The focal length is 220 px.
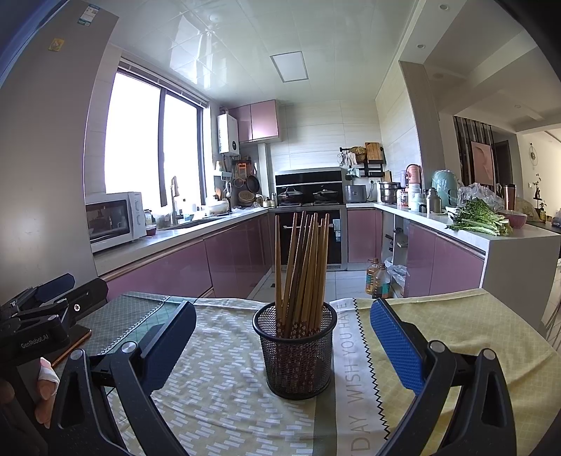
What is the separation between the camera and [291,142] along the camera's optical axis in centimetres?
278.2

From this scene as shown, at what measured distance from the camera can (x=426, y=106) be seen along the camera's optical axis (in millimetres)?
1283

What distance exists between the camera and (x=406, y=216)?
3.954 ft

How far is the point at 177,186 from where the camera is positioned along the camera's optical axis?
141.9 cm

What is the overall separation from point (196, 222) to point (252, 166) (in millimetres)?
1555

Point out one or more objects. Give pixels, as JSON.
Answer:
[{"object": "black mesh holder", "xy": [295, 351]}]

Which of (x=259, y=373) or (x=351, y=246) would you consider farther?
(x=351, y=246)

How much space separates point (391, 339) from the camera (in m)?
0.082

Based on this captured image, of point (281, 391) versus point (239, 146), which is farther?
point (239, 146)

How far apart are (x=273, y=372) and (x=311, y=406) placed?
6.0 centimetres

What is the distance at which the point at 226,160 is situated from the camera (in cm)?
255.1

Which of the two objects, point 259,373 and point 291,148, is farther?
point 291,148

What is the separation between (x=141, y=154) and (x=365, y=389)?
6.400ft

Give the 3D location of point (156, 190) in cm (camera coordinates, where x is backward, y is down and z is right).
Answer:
(-161.7, -45.3, -109.7)

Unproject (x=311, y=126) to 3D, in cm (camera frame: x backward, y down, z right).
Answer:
(-267.2, -161.4, 41.0)

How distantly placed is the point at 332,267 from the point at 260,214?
1.036 meters

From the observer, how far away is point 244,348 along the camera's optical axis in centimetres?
30.0

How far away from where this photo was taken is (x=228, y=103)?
2.394m
